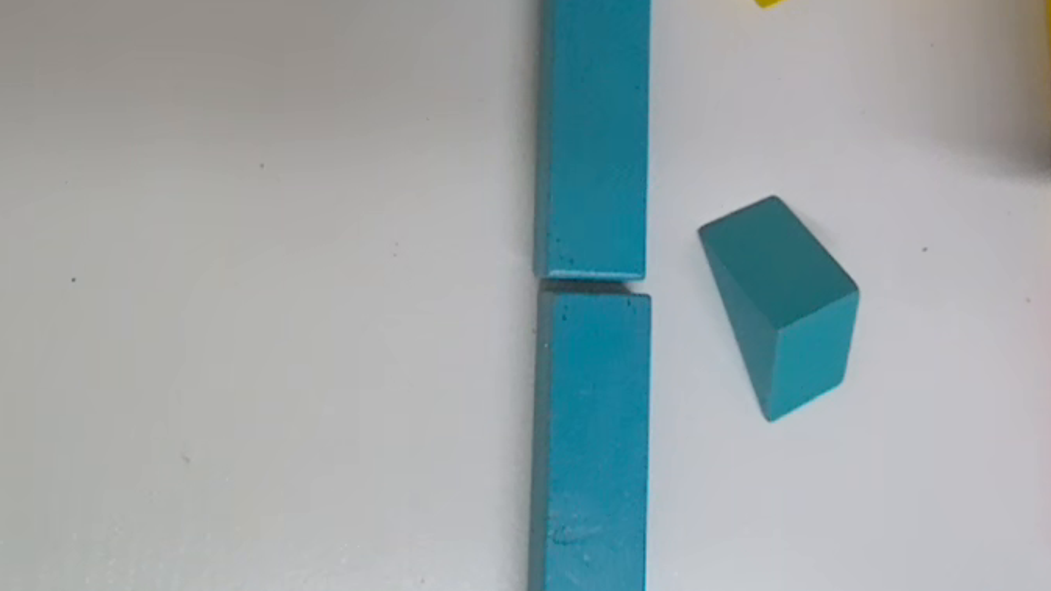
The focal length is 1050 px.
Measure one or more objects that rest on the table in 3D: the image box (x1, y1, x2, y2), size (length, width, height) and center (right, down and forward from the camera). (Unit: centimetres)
teal plastic object: [700, 197, 859, 421]; [5.5, 3.1, 2.8]; [7.4, 0.1, 30.0] cm

